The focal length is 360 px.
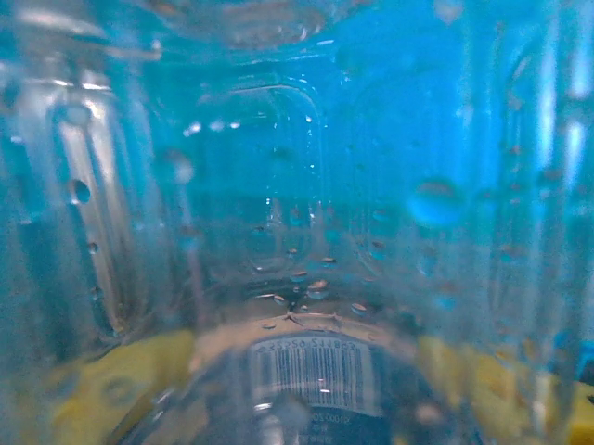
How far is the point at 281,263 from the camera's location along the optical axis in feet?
0.583
